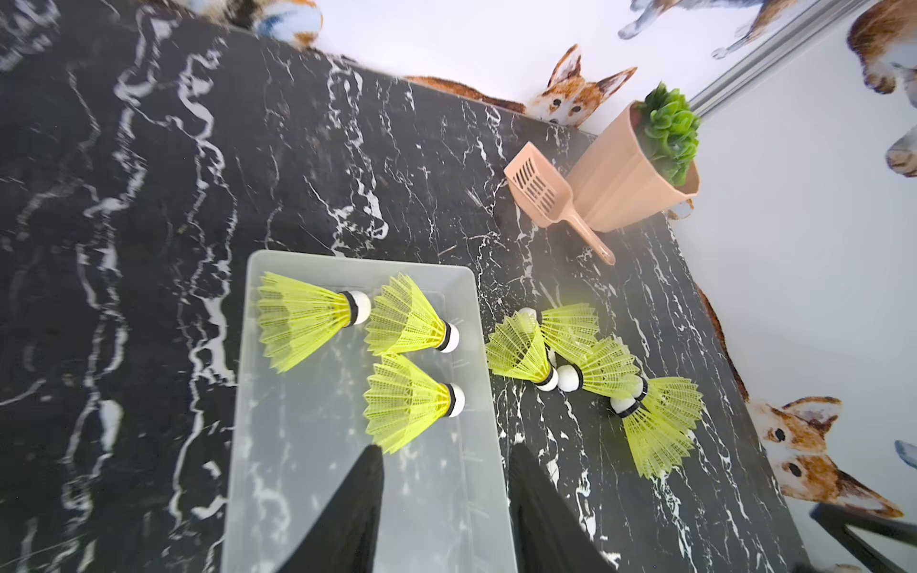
Operator: Along the line the hand is pointing, how far ahead of the fingertips does the neon yellow plastic shuttlecock at 303,313 lie?
Options: 24.9 centimetres | 5.4 centimetres | 11.6 centimetres
Robot: 11.6 centimetres
Operator: For alignment with the beige slotted plastic scoop, would you move the gripper left or right?
Options: left | right
Robot: right
Operator: Say the depth of the beige slotted plastic scoop.
Options: 45.7 centimetres | 86.9 centimetres
Robot: 45.7 centimetres
Operator: On which side, left or right, of the fingers is the neon yellow plastic shuttlecock at 303,313?
Options: left | right
Robot: left
